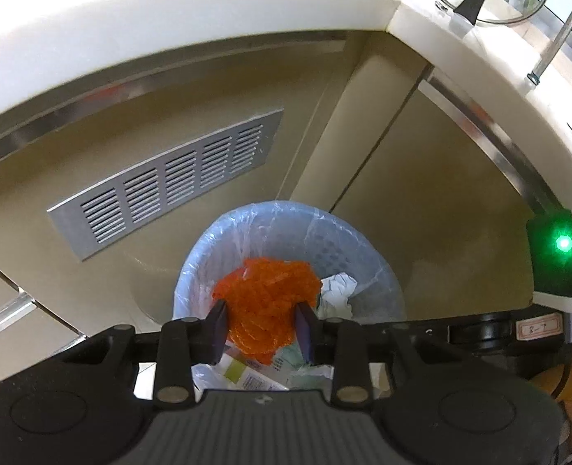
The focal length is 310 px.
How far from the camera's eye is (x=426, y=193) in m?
0.330

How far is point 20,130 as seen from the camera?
10.4 centimetres

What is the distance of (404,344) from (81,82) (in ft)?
0.589

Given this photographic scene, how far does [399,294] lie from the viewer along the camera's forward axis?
0.340 m

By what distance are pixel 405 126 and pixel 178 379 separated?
0.327 meters

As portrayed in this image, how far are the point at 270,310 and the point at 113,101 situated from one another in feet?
0.471

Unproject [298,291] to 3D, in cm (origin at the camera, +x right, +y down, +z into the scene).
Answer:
(0.6, 2.9, 14.9)

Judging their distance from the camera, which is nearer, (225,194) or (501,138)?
(501,138)

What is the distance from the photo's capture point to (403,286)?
16.74 inches

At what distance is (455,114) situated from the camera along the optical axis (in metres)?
0.256

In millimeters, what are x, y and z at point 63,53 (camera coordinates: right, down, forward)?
(-89, -74, 84)

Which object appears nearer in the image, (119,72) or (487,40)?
(119,72)

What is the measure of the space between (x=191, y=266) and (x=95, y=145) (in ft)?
0.526

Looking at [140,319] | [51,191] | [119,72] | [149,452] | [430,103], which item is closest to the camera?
[149,452]

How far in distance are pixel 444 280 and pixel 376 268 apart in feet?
0.343

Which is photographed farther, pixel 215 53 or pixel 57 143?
pixel 215 53

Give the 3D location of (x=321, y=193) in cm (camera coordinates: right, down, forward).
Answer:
(5.5, -6.0, 46.7)

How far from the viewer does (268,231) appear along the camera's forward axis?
1.198 ft

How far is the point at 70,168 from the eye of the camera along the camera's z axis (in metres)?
0.155

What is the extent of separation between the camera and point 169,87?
0.169m

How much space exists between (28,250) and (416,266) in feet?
1.419

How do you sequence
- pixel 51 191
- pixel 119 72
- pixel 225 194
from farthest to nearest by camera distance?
1. pixel 225 194
2. pixel 51 191
3. pixel 119 72

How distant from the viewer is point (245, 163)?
322mm
